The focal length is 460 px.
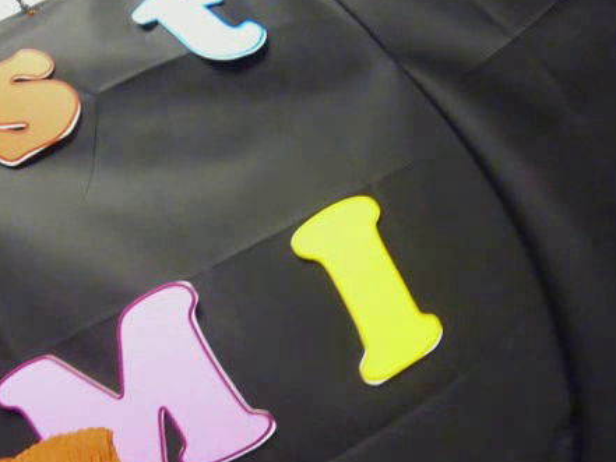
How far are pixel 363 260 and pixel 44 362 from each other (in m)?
0.494

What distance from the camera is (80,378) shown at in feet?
1.671

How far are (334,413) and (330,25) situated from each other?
82.1cm

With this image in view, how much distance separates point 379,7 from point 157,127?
604 mm

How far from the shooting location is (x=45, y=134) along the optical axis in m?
0.648

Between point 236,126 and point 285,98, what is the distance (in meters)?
0.118

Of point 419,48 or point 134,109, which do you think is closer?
point 134,109

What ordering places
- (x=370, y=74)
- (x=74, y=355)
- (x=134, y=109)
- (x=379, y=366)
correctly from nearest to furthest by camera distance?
(x=74, y=355), (x=379, y=366), (x=134, y=109), (x=370, y=74)

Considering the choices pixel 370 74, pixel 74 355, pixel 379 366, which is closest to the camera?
pixel 74 355

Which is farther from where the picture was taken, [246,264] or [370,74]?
[370,74]

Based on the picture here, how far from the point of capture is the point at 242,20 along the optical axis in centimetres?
83.9

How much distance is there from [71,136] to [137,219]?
21.9 cm

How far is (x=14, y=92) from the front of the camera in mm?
664

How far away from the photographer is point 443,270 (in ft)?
2.310

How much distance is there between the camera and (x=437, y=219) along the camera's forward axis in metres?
0.736

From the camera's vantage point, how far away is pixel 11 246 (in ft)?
1.831

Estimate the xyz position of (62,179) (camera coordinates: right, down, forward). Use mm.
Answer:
(-381, -104, 631)

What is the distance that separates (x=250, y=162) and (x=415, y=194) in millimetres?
280

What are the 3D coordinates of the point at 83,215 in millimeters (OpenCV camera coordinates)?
(-333, -32, 610)

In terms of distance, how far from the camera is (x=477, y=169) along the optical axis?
80.2 centimetres

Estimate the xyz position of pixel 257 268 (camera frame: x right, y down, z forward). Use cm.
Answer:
(-7.1, 6.0, 62.8)

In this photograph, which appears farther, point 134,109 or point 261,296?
point 134,109

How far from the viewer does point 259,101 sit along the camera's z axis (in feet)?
2.496
